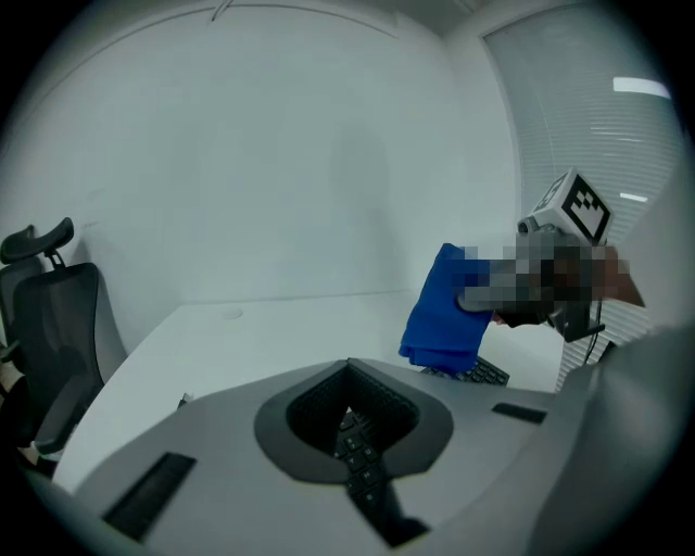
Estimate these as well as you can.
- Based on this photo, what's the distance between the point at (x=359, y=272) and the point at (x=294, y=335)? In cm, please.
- 33.4 centimetres
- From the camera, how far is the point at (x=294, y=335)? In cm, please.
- 34.2 centimetres
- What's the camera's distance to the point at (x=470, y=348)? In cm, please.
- 14.6 centimetres
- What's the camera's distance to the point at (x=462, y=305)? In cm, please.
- 14.9 centimetres
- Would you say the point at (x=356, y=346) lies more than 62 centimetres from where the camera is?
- no
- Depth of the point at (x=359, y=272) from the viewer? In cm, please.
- 59.5 centimetres
